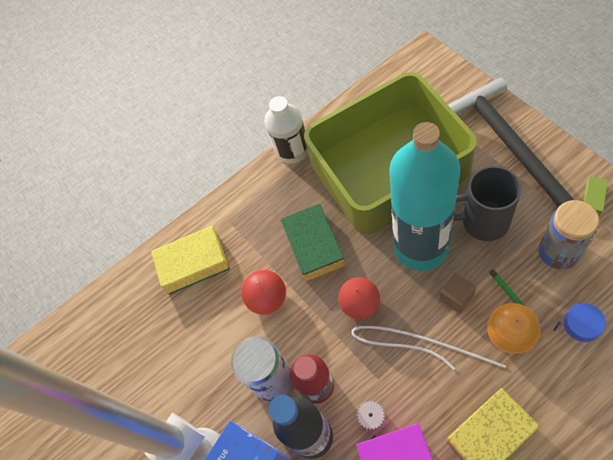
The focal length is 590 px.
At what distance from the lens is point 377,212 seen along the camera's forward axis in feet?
3.034

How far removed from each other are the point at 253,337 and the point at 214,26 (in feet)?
5.811

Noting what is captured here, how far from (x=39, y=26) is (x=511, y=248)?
2.248 meters

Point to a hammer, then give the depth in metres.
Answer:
[510, 136], 0.993 metres

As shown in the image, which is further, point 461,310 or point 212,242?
point 212,242

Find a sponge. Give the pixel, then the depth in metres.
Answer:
[190, 260], 0.970 metres

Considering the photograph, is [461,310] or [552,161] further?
[552,161]

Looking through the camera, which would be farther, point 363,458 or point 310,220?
point 310,220

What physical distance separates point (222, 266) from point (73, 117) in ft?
4.899

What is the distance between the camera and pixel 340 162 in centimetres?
104.8

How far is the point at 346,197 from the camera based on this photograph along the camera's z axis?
0.921 meters

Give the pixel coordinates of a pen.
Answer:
[506,287]

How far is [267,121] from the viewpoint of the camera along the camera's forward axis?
0.995m

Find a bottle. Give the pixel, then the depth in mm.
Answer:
(300, 426), 690 mm

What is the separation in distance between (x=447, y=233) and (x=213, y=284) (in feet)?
1.281

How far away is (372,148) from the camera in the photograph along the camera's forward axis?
105.1cm

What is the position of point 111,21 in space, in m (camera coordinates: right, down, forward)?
(-0.786, -0.842, 2.389)

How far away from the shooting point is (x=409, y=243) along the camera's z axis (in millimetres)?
860

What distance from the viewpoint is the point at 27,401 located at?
1.488ft

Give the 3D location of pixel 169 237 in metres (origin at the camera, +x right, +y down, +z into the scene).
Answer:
(-0.239, 0.013, 1.038)

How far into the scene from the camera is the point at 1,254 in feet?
6.456
